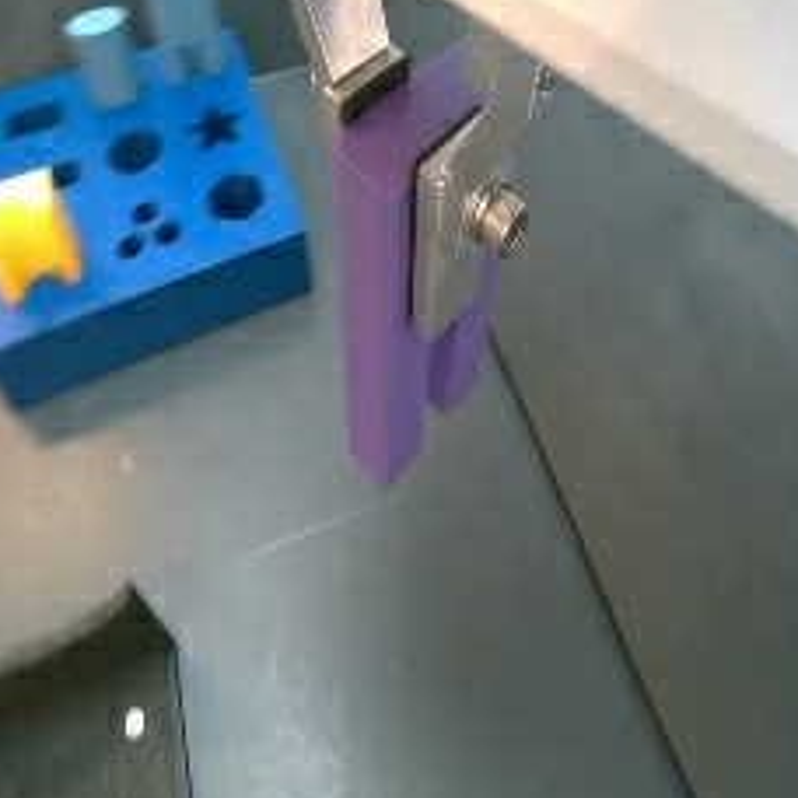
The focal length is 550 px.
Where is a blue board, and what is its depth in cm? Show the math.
Position in the image: (180, 204)
Edges: (59, 76), (160, 349)
Span in the image = √((160 − 59)² + (349 − 76)²) = 291 px
Actual span ≈ 23.1 cm
Distance from the camera = focal length × actual span ÷ span in the image = 550 × 23.1 ÷ 291 = 43.7 cm
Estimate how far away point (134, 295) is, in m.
0.373
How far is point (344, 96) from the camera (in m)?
0.128
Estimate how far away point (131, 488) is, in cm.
36.4
